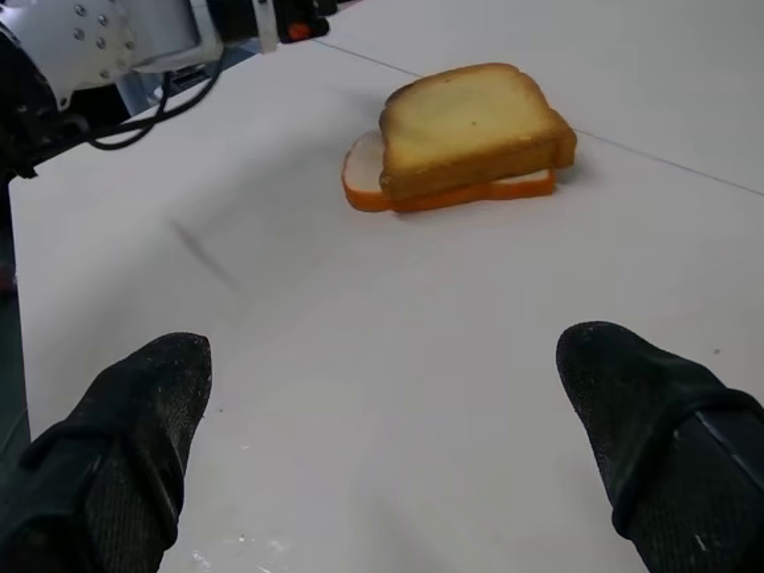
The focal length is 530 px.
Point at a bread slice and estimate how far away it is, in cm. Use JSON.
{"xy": [476, 124], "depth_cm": 32.7}
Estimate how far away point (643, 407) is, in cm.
7.4
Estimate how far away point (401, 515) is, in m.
0.200
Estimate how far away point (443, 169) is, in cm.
31.2
